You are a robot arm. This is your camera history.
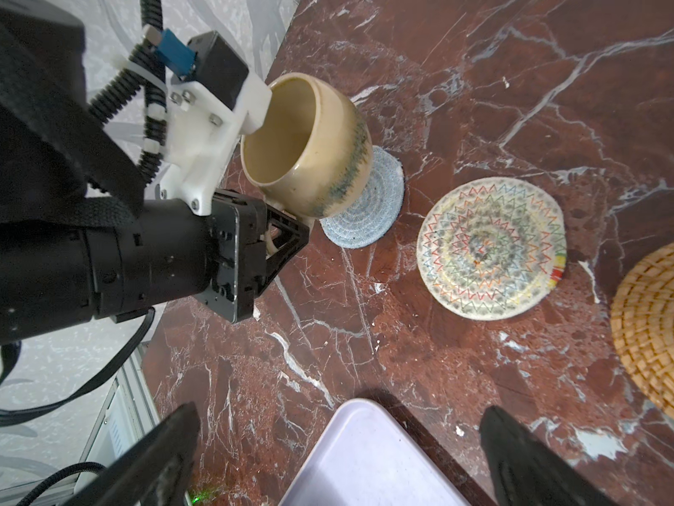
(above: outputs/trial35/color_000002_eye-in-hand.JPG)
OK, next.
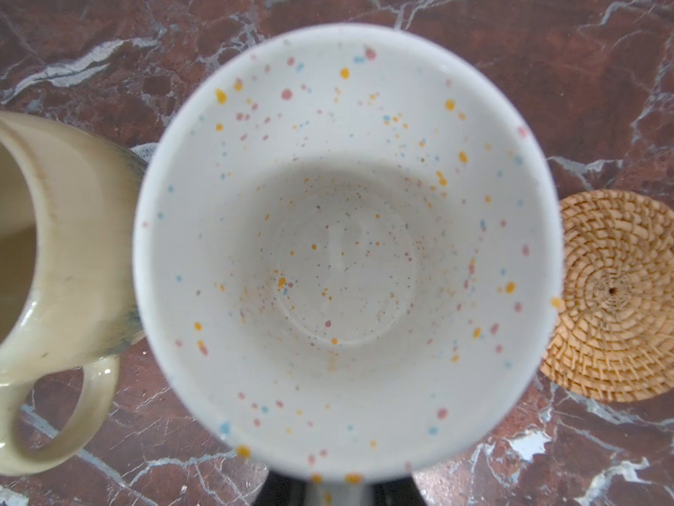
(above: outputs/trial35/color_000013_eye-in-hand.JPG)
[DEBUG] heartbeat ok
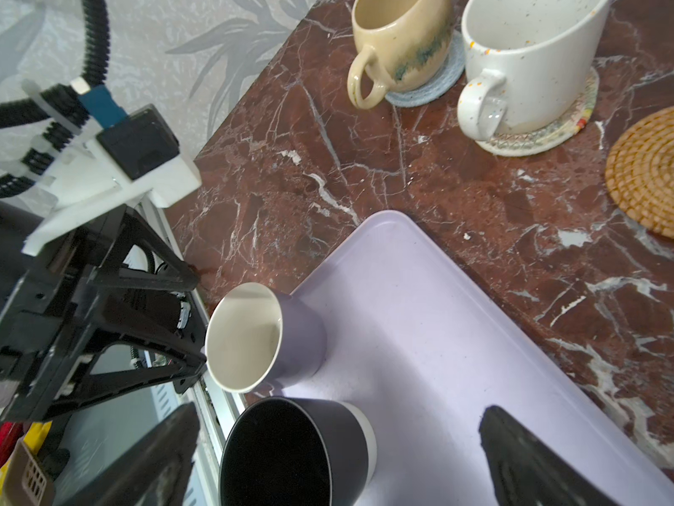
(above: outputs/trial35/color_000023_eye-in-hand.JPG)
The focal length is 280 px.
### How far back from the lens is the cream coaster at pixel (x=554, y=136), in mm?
257

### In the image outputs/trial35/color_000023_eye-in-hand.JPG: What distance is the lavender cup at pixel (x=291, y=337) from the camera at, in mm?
238

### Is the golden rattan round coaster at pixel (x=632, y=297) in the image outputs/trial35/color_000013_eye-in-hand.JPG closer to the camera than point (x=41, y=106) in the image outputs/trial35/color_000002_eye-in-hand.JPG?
No.

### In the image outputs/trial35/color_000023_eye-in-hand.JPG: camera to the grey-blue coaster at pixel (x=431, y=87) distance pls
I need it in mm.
336

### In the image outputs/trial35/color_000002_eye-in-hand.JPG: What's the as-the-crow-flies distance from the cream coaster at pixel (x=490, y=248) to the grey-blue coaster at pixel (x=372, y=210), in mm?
116

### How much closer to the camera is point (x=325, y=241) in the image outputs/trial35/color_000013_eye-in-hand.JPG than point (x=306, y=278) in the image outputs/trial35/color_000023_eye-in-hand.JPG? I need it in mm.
191

